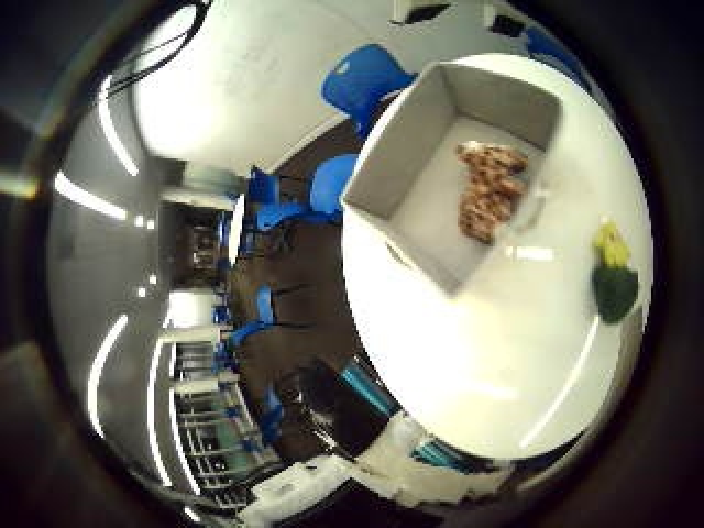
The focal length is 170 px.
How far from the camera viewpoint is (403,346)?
33.4cm

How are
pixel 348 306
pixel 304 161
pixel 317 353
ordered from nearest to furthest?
pixel 348 306
pixel 317 353
pixel 304 161

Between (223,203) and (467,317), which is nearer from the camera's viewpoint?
(467,317)

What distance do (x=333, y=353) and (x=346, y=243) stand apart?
5.198 feet

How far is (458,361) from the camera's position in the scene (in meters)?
0.250

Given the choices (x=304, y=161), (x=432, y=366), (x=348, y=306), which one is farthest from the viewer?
(x=304, y=161)

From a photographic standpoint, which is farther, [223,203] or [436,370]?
[223,203]

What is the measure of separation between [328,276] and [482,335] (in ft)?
5.292

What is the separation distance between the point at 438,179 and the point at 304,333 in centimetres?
218.2

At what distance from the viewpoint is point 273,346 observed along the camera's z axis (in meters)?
2.591

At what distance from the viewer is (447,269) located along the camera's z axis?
0.924 feet

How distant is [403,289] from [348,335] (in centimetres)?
135.7

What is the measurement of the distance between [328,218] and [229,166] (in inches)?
141.67

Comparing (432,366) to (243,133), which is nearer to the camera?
(432,366)

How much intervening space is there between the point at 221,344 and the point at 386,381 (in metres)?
6.245

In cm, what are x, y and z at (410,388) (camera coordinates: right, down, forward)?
(13.8, 30.0, 30.5)

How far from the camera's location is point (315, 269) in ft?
6.332

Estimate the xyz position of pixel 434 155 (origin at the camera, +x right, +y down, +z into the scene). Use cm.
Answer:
(18.8, -23.3, 30.5)

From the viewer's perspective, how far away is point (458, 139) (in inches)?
10.40

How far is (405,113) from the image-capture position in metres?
0.210

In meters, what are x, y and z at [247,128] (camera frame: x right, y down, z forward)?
(-1.541, -1.950, 1.762)

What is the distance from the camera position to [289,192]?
8.337 ft

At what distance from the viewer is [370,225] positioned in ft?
0.737
